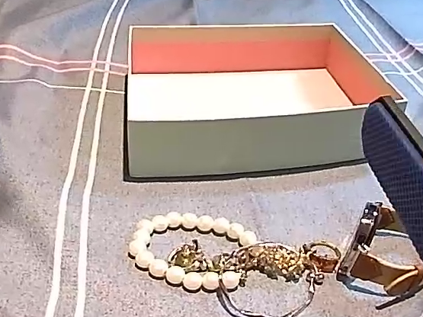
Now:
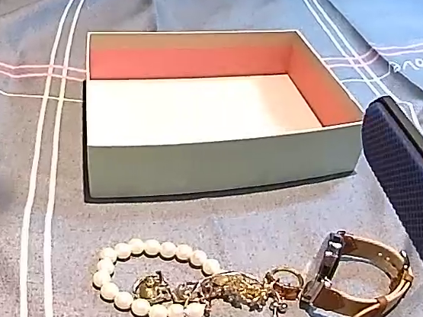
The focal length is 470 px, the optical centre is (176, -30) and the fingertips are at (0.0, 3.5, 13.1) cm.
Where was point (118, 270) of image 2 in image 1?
[154, 241]
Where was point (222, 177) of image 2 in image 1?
[262, 159]
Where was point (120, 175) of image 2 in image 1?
[160, 156]
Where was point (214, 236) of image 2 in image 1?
[251, 212]
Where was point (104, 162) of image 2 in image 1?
[144, 144]
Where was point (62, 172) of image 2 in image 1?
[103, 154]
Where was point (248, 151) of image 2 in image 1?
[286, 134]
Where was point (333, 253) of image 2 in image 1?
[370, 220]
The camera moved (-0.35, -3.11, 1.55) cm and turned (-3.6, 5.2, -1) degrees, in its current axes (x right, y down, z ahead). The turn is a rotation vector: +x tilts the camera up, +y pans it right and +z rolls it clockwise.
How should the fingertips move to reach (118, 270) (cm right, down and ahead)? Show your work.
In image 1: (154, 241)
Lens distortion: too large to triangulate
Estimated depth ~ 22.2 cm
Right of the camera ~ -3.3 cm
Down from the camera ~ 16.7 cm
From the fingertips = (right, down, depth) - fingertips = (-3.3, 16.7, 22.2) - (0.0, 3.5, 13.1) = (-3.3, 13.2, 9.1) cm
Would closing now pinch that exact spot? no
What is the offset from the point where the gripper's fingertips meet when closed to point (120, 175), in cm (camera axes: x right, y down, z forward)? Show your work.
In image 1: (160, 156)
Lens distortion: too large to triangulate
Estimated depth ~ 27.5 cm
Right of the camera ~ -3.6 cm
Down from the camera ~ 13.0 cm
From the fingertips = (right, down, depth) - fingertips = (-3.6, 13.0, 27.5) - (0.0, 3.5, 13.1) = (-3.6, 9.5, 14.4) cm
Would closing now pinch that exact spot? no
